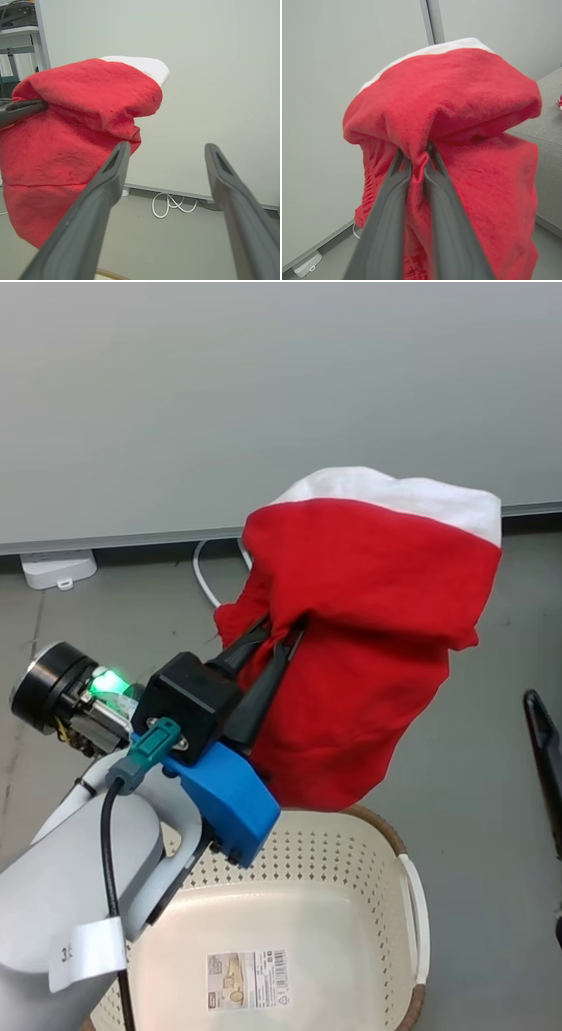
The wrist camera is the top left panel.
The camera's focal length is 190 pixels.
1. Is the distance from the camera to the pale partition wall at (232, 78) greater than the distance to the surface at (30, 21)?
No.
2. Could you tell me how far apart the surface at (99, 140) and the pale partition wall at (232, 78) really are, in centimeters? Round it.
57 centimeters or so.
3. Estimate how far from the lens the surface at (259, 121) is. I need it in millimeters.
It's 587 millimeters away.
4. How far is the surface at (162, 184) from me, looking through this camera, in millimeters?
Its depth is about 844 millimeters.
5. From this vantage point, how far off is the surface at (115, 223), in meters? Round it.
0.80 meters or so.
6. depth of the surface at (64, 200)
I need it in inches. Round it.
6 inches.
